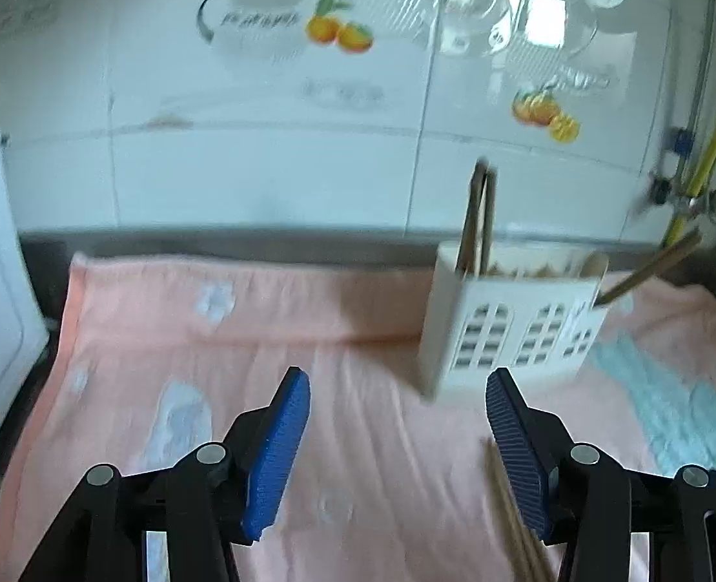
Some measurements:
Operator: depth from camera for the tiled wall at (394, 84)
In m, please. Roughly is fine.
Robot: Approx. 0.35 m
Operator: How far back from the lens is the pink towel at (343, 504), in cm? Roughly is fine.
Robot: Approx. 27 cm
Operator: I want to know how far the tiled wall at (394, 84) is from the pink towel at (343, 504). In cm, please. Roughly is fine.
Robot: Approx. 38 cm
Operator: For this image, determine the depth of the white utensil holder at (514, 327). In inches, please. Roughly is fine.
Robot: Approx. 13 in
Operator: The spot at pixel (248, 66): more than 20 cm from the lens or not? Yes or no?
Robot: Yes
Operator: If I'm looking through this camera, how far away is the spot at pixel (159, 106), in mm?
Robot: Approx. 330 mm
